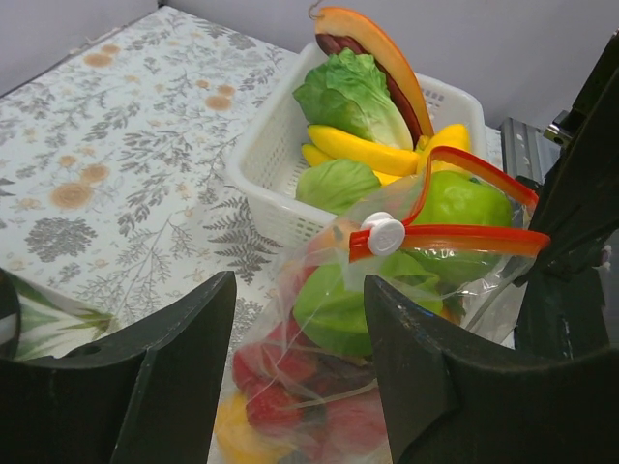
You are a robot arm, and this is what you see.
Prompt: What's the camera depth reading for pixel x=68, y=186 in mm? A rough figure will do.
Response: 426 mm

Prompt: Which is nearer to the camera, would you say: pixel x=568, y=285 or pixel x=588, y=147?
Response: Pixel x=588, y=147

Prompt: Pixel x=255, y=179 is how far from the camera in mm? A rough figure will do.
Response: 409 mm

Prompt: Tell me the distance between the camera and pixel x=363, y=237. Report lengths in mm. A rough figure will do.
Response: 154 mm

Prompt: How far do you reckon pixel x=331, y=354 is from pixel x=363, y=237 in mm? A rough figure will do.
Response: 92 mm

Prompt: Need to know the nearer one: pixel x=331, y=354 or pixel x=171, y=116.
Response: Pixel x=331, y=354

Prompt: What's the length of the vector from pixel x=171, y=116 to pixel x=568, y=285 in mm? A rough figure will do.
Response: 591 mm

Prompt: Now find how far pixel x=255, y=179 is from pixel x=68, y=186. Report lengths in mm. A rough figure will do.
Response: 216 mm

